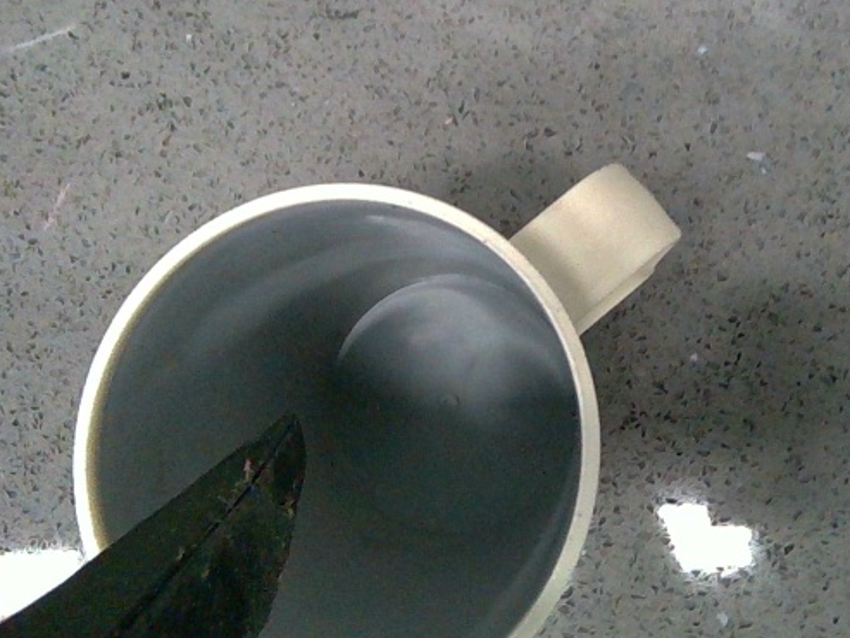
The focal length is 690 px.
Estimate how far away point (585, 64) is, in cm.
20.6
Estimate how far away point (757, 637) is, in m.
0.183
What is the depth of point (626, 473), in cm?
19.1
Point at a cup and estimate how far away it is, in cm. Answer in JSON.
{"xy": [362, 309], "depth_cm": 19.8}
